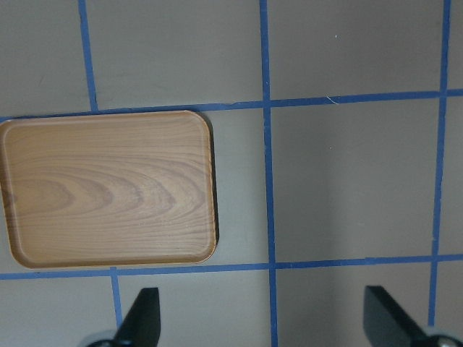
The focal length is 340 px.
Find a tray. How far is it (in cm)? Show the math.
Location: (105, 188)
Edges: (104, 116), (111, 265)
Size in the image = sqrt((111 - 104)**2 + (265 - 116)**2) = 149 px
Physical size ~ 22.5 cm
Distance from the camera = focal length * physical size / size in the image = 340 * 22.5 / 149 = 51.3 cm
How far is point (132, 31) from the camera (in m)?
0.456
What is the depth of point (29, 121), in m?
0.478
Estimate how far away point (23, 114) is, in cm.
47.7
